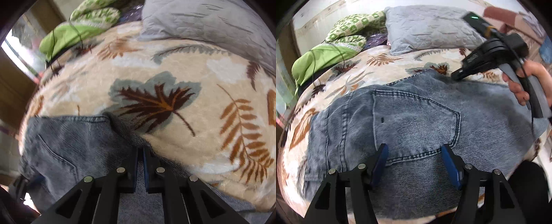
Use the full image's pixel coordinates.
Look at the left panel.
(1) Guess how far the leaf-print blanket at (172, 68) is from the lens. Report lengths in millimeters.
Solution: 174 mm
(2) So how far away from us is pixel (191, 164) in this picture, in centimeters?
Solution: 10 cm
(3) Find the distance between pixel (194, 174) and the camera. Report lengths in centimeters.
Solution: 10 cm
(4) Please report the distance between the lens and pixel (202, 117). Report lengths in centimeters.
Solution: 13 cm
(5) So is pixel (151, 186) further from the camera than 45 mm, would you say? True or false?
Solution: true
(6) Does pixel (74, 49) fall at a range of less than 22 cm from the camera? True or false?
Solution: false
